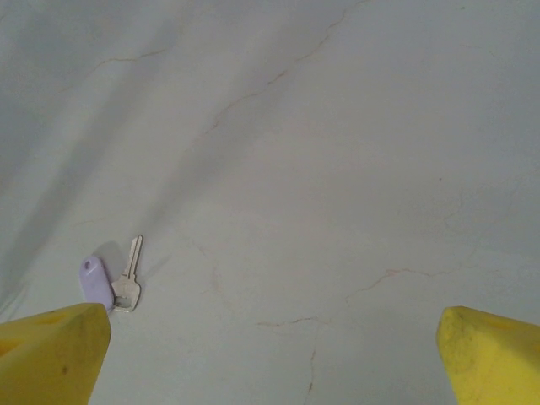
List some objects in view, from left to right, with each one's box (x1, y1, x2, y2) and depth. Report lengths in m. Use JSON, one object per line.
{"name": "purple plastic key tag", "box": [78, 256, 114, 311], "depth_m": 0.234}
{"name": "silver metal key", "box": [111, 235, 143, 312], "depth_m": 0.227}

